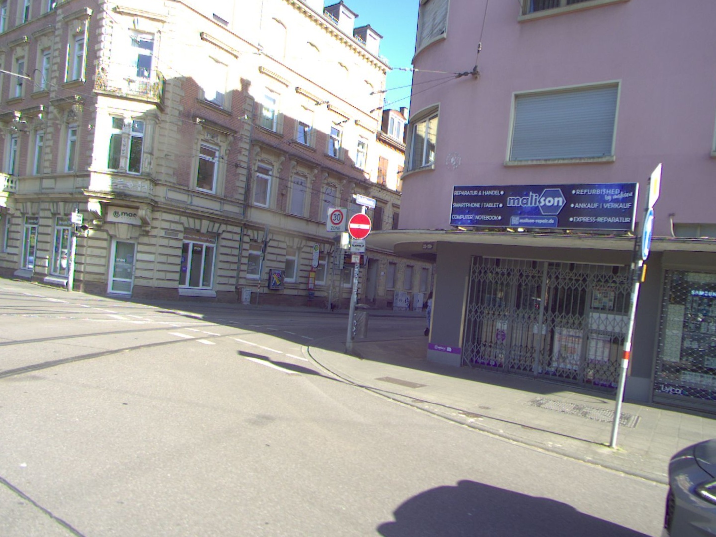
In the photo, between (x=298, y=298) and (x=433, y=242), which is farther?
(x=298, y=298)

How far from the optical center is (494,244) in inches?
433

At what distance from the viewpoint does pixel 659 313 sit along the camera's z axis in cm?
884

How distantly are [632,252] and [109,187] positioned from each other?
748 inches

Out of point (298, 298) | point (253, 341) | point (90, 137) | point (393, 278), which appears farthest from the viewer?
point (393, 278)

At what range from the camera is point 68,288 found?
21.5 meters

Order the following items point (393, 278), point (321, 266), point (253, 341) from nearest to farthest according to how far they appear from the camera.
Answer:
point (253, 341) → point (321, 266) → point (393, 278)

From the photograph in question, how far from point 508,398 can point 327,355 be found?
4.48 m

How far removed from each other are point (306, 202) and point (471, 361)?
61.7 feet

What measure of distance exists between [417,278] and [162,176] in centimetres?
2200

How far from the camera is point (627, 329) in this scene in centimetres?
976

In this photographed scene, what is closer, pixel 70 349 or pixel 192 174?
pixel 70 349

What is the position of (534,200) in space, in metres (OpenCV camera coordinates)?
(3.37, -1.26, 9.24)

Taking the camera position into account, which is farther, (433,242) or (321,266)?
(321,266)

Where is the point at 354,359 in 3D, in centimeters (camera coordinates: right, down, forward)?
(-8, 200, 1112)

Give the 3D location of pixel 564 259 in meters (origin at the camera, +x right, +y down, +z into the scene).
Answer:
(4.33, -0.17, 10.07)

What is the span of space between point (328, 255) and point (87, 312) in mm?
17592

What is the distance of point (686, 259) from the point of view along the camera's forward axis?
8500mm

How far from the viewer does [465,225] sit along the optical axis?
10019 millimetres

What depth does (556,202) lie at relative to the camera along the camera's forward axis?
29.5 ft

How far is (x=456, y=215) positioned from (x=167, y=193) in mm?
15415

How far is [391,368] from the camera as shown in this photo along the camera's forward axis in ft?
33.8

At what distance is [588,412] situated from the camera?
7.65m
